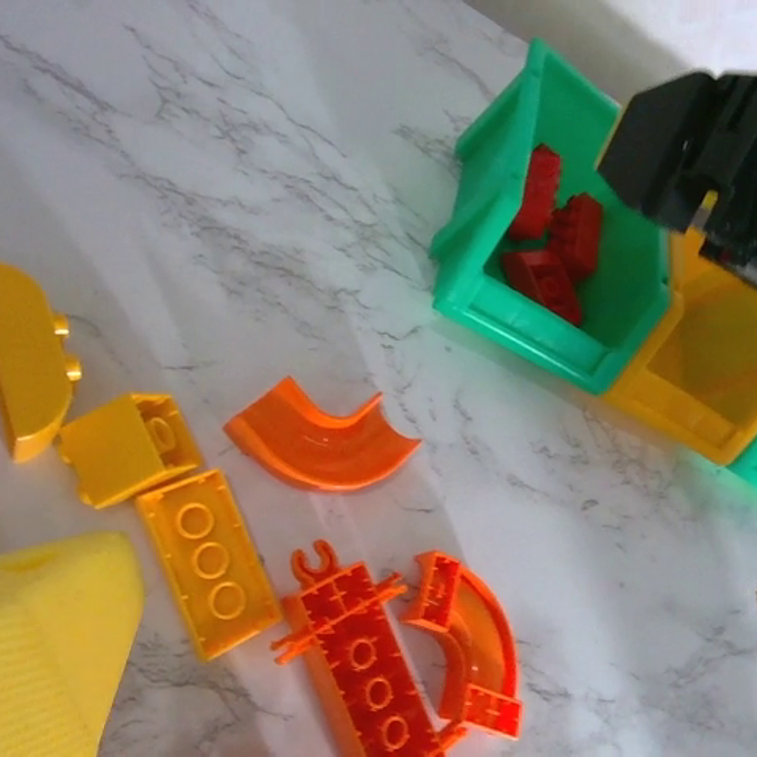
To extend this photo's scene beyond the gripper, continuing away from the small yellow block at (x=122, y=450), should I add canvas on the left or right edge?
Right.

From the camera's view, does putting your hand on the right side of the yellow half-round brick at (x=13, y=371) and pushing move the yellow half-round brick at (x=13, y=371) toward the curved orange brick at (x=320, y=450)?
No.

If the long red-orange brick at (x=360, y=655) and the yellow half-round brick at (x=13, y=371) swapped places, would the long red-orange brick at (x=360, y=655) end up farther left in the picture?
Yes.

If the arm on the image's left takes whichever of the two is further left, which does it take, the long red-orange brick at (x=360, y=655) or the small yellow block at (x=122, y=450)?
The small yellow block.

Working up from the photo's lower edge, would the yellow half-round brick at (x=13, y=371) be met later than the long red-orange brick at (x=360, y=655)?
Yes.

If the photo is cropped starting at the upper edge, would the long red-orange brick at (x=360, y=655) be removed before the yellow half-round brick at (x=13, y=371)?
No.

